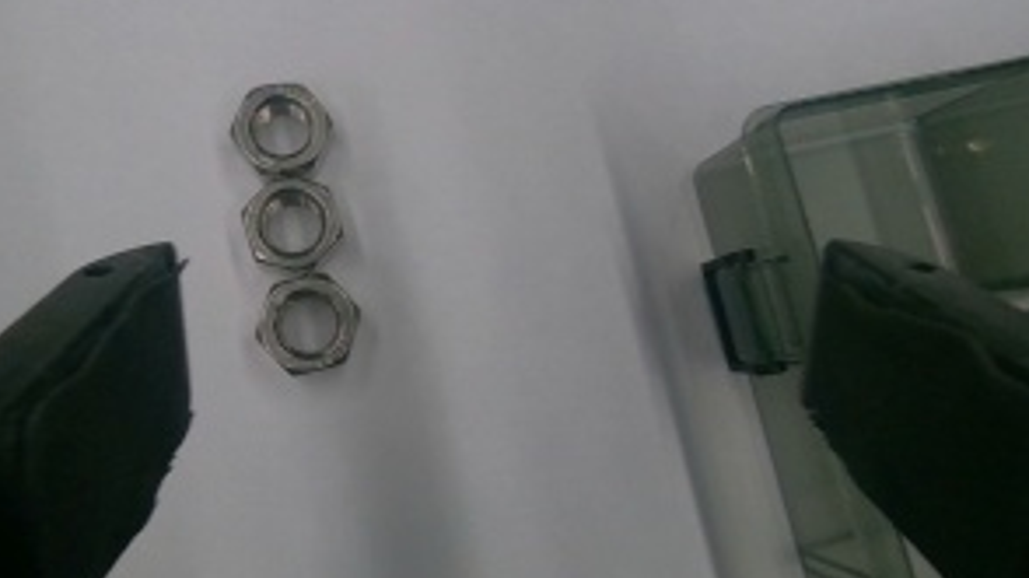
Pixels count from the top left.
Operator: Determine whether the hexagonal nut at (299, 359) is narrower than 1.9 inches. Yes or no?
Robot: Yes
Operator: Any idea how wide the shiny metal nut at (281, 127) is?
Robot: 0.9 inches
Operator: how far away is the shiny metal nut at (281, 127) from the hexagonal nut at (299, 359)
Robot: 2.2 inches
